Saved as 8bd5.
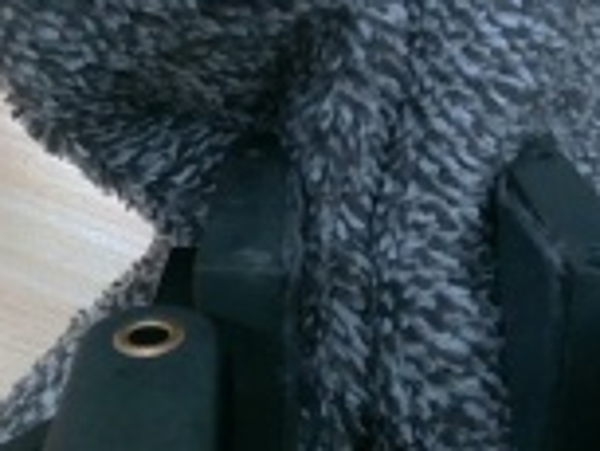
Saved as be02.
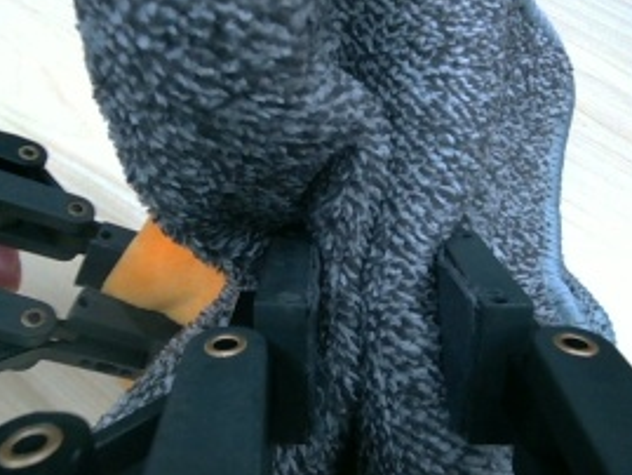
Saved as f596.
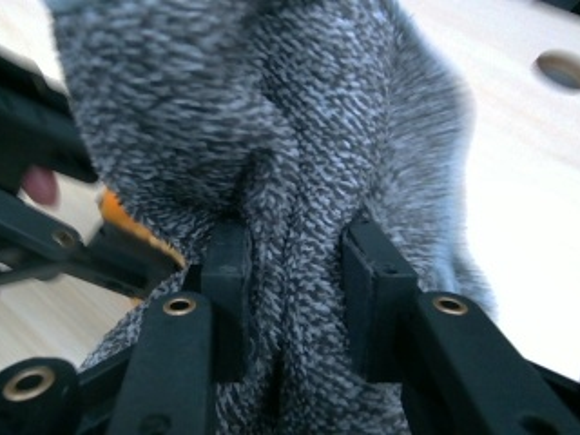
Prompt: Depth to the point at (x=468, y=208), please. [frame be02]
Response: 93 millimetres

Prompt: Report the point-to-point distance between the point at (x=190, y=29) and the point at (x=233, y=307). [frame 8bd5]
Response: 25 millimetres

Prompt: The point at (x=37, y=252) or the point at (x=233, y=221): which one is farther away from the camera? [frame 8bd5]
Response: the point at (x=37, y=252)

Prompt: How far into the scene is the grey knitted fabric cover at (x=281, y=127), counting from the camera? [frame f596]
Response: 82 millimetres

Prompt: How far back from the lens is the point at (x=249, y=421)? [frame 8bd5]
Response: 76 millimetres

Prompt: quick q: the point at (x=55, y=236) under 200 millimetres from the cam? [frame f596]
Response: yes

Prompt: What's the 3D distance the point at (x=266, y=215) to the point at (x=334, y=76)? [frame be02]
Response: 26 millimetres

